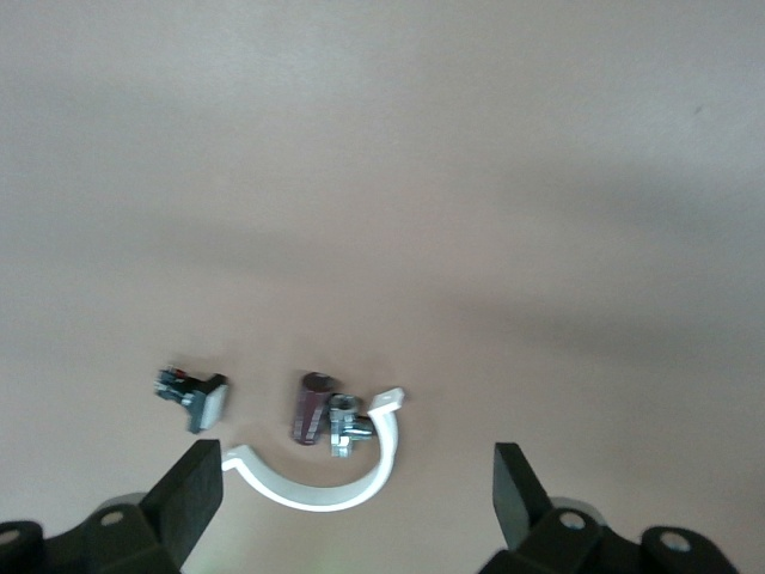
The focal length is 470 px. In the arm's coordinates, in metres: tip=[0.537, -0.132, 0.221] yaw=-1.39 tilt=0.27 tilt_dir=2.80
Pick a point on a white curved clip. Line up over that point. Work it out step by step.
White curved clip: at (314, 499)
Spot straight below the gripper: (410, 280)
Error right in the image ≈ -0.096 m
Error up in the image ≈ -0.226 m
Image right, in the arm's axes = (cos(yaw), sin(yaw)) = (cos(-1.39), sin(-1.39)) = (0.180, -0.984)
Image up, in the arm's axes = (-sin(yaw), cos(yaw)) = (0.984, 0.180)
Move = error right × image right + error up × image up = -0.096 × (0.180, -0.984) + (-0.226) × (0.984, 0.180) = (-0.240, 0.054) m
Target = tip + move = (0.537, -0.132) + (-0.240, 0.054) = (0.297, -0.078) m
Distance to move = √((-0.240)² + 0.054²) = 0.246 m
Lined up already (within 0.02 m)? 0.246 ≥ 0.02, so no
